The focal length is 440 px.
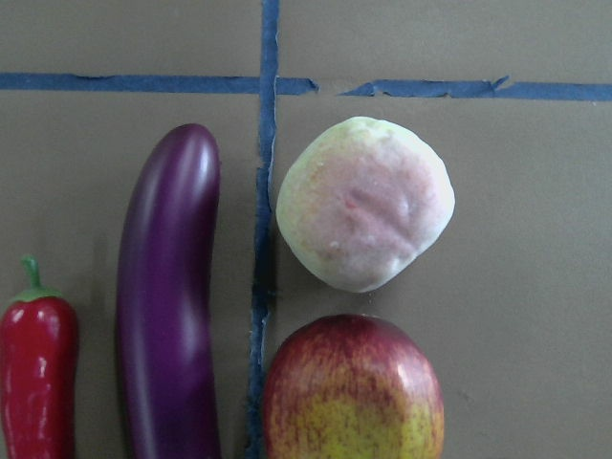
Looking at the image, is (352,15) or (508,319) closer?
(508,319)

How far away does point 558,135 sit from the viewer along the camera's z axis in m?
0.248

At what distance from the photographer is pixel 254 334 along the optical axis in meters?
0.234

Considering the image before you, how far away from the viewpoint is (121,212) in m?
0.242

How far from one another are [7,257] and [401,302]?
0.214m

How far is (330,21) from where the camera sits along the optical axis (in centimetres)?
25.6

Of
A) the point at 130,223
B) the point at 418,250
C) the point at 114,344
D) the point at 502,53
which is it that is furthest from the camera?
the point at 502,53

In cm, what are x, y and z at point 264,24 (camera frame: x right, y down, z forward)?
(-2.5, -11.8, 25.6)

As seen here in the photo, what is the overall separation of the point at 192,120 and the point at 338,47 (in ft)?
0.305

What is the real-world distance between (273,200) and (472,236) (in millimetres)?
110

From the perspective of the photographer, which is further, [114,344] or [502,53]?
[502,53]

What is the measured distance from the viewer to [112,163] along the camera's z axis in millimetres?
245

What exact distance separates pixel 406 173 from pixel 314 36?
0.124 metres

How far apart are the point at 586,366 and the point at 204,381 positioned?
0.198 meters

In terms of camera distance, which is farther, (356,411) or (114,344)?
(114,344)

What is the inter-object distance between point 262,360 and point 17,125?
18.9cm

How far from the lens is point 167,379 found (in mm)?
198

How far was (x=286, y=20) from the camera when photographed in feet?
0.840

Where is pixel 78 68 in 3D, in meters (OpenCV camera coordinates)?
(-0.131, -0.092, 0.253)

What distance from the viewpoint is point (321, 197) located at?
180mm

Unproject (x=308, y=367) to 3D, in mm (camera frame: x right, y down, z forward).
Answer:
(0, 54, 172)

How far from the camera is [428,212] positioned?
177 millimetres

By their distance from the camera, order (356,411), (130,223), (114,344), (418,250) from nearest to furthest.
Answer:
(356,411) < (418,250) < (130,223) < (114,344)
